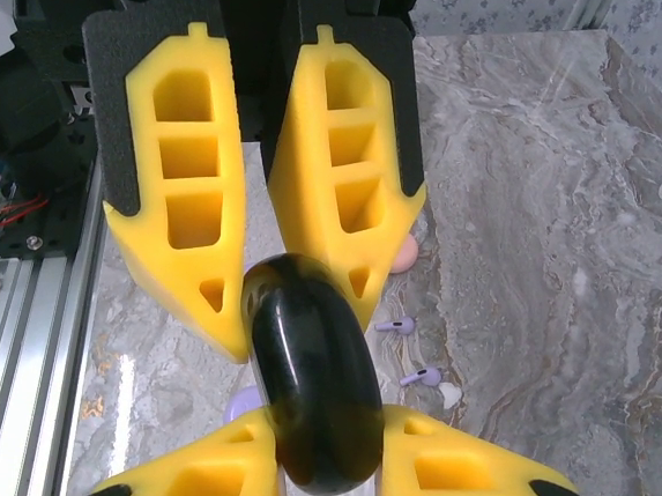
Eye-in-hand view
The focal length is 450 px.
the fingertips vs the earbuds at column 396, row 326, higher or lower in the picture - Lower.
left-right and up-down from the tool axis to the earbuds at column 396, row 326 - 6.2 centimeters right, 14.0 centimeters down.
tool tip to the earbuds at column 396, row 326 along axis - 25.4 centimeters.
